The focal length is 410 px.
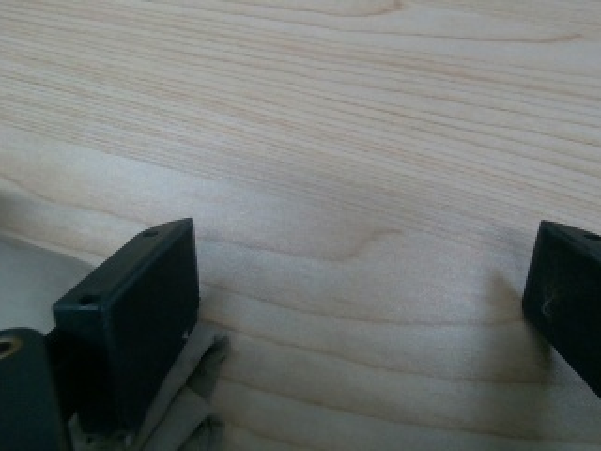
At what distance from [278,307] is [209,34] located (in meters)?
0.105

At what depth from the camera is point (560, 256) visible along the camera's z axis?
76 mm

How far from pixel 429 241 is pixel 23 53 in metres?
0.154

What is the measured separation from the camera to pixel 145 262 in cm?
7.2

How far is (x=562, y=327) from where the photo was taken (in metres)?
0.075

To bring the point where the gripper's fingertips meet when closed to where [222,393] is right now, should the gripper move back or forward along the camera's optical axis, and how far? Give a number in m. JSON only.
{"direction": "back", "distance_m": 0.018}

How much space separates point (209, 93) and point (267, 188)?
4.3cm

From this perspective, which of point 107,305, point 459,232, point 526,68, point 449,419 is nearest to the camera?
point 107,305

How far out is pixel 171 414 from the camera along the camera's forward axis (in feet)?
0.255

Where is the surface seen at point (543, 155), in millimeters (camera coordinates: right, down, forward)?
(73, -21, 118)

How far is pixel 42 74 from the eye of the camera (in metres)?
0.144

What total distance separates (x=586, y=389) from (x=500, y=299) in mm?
26

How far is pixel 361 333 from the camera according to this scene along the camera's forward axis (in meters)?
0.098

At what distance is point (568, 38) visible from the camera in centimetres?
14.0

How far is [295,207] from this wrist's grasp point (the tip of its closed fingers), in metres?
0.020

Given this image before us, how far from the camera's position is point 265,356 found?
9.7cm

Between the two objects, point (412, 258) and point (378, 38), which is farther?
point (378, 38)

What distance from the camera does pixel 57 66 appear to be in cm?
14.5

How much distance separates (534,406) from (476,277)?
0.032m

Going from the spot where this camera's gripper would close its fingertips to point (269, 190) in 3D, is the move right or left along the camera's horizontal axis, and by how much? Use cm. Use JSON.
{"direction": "left", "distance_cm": 2.3}

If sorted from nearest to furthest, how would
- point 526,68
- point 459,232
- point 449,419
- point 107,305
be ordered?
point 107,305 < point 449,419 < point 459,232 < point 526,68

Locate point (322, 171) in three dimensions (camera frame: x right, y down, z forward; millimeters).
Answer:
(6, -16, 120)

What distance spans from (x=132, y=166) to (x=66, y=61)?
5.6 centimetres

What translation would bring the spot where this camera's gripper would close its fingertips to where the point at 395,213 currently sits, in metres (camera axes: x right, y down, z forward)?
(0.012, -0.010, 0.000)

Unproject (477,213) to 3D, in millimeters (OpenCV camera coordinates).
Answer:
(49, -3, 111)

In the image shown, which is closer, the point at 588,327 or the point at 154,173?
the point at 588,327

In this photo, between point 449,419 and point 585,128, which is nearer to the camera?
point 449,419
